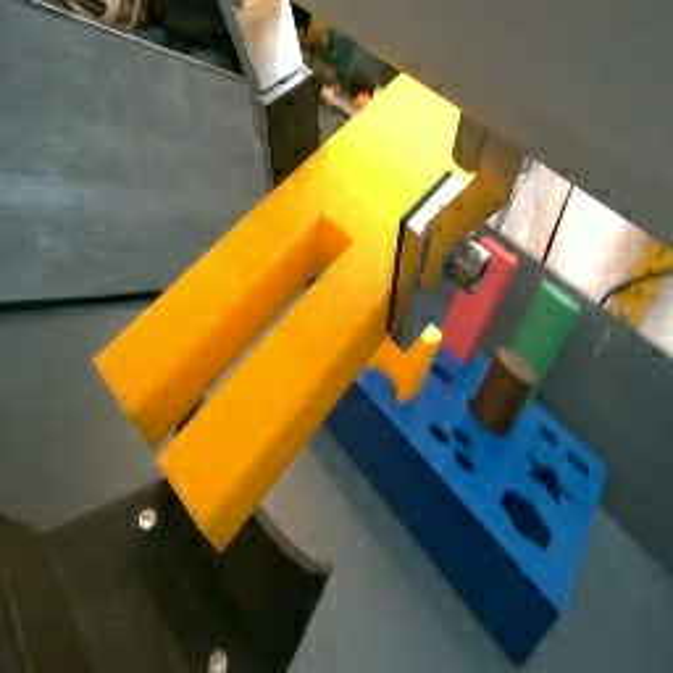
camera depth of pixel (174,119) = 451mm
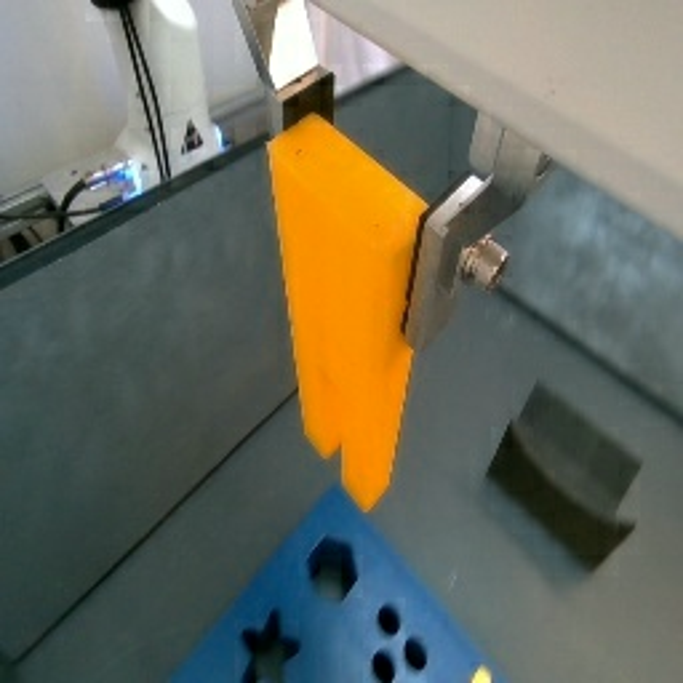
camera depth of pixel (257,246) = 481mm
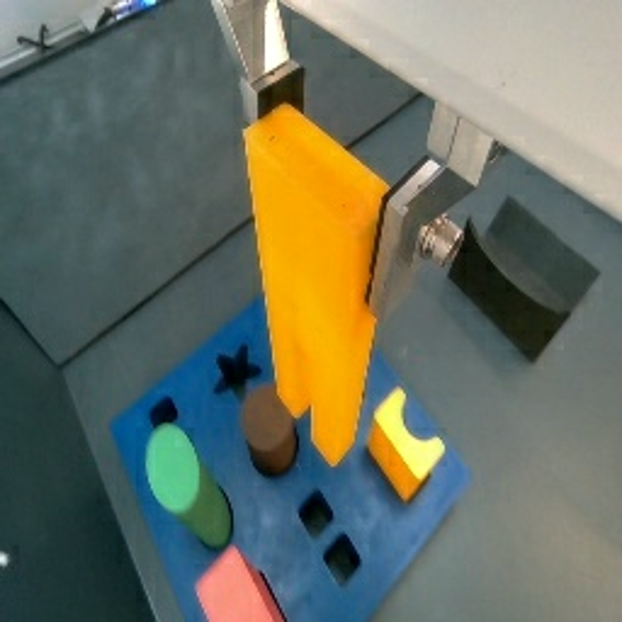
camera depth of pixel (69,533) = 301mm
